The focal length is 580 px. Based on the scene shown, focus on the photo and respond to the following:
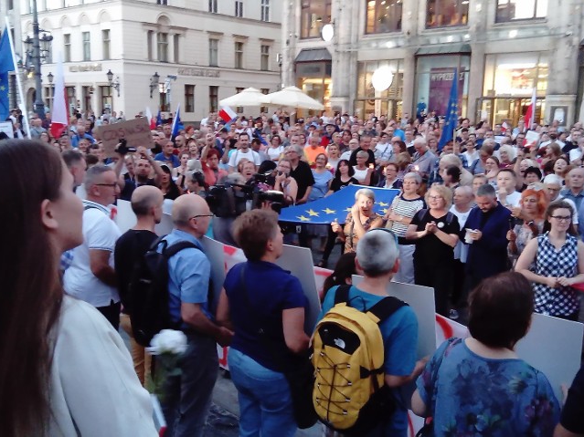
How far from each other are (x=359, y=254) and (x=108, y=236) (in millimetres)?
1827

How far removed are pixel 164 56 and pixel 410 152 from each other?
110 ft

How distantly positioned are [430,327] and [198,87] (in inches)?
1698

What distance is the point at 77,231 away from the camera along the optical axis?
1.26 meters

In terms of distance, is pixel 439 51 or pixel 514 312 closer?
pixel 514 312

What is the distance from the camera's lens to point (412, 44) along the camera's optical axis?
31406 millimetres

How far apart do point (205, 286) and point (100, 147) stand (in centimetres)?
742

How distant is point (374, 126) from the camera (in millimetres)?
20886

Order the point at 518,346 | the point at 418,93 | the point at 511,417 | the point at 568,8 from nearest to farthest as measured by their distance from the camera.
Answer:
the point at 511,417
the point at 518,346
the point at 568,8
the point at 418,93

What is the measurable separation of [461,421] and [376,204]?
527cm

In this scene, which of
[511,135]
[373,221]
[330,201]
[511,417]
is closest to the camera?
[511,417]

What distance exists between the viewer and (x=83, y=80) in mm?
43437

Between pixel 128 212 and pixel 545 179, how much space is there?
220 inches

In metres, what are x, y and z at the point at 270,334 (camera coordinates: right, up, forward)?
(-0.12, -0.65, 3.22)

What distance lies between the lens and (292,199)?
8.42 meters

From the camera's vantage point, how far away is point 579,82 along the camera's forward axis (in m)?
26.7

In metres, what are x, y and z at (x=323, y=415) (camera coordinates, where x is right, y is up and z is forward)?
(0.16, -0.99, 2.91)

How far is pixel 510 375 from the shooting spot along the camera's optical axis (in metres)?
2.26

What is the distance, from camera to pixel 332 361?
9.28 ft

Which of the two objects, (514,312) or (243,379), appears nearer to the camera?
(514,312)

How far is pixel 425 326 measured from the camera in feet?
10.6

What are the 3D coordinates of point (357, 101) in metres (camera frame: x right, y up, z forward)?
(3.84, 6.84, 33.79)

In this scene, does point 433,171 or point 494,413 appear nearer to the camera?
point 494,413
